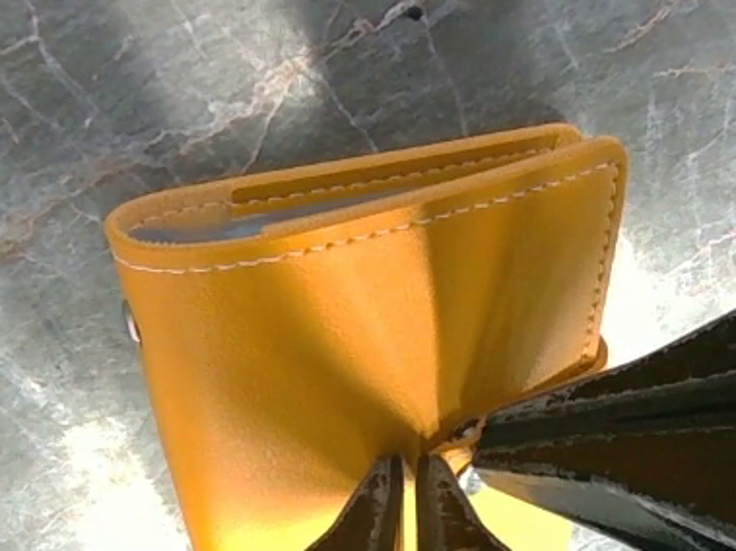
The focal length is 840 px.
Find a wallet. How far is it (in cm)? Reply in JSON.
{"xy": [364, 291], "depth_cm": 12.0}
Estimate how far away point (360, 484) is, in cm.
13.3
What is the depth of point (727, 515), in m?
0.088
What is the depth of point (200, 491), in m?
0.136
